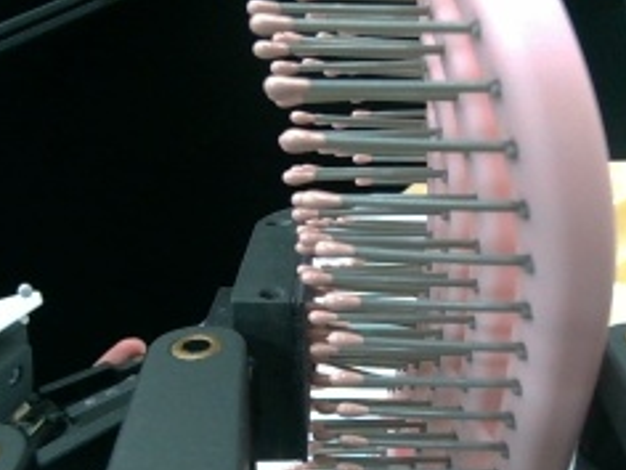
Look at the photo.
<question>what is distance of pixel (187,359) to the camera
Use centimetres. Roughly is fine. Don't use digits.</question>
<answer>Seven centimetres</answer>
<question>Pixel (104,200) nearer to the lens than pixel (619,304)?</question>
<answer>No</answer>
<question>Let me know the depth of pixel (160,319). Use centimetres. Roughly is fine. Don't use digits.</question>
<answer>One hundred twenty-four centimetres</answer>
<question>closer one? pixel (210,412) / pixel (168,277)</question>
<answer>Pixel (210,412)</answer>
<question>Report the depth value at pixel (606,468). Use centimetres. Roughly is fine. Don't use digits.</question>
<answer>Seven centimetres</answer>
